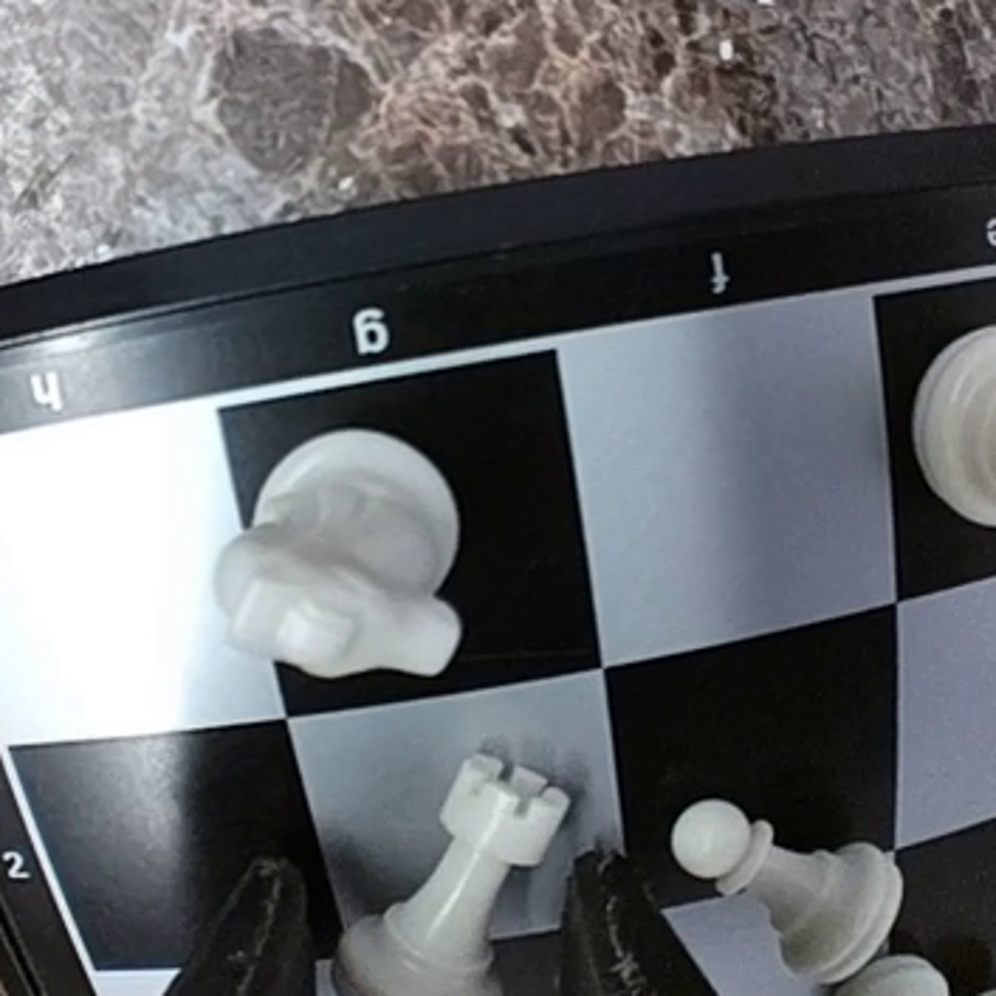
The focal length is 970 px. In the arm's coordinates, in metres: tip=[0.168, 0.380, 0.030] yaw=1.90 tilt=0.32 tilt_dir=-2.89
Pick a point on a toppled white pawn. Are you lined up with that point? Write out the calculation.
Toppled white pawn: at (833, 901)
Spot straight below the gripper: (437, 900)
Gap right in the picture ≈ 0.039 m
Gap up in the picture ≈ 0.004 m
Picture right, in the arm's axes = (cos(yaw), sin(yaw)) = (cos(1.90), sin(1.90)) = (-0.323, 0.946)
Picture up, in the arm's axes = (-sin(yaw), cos(yaw)) = (-0.946, -0.323)
Move = gap right * picture right + gap up * picture up = 0.039 * (-0.323, 0.946) + 0.004 * (-0.946, -0.323) = (-0.016, 0.036) m
New position = tip + move = (0.168, 0.380) + (-0.016, 0.036) = (0.152, 0.416) m
Distance to move = sqrt((-0.016)^2 + 0.036^2) = 0.039 m
Lined up (within 0.02 m)? 0.039 >= 0.02, so no
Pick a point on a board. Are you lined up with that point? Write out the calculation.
Board: at (715, 588)
Spot straight below the gripper: (437, 900)
Gap right in the picture ≈ 0.027 m
Gap up in the picture ≈ 0.034 m
Picture right, in the arm's axes = (cos(yaw), sin(yaw)) = (cos(1.90), sin(1.90)) = (-0.323, 0.946)
Picture up, in the arm's axes = (-sin(yaw), cos(yaw)) = (-0.946, -0.323)
Move = gap right * picture right + gap up * picture up = 0.027 * (-0.323, 0.946) + 0.034 * (-0.946, -0.323) = (-0.041, 0.015) m
New position = tip + move = (0.168, 0.380) + (-0.041, 0.015) = (0.127, 0.395) m
Distance to move = sqrt((-0.041)^2 + 0.015^2) = 0.044 m
Lined up (within 0.02 m)? 0.044 >= 0.02, so no
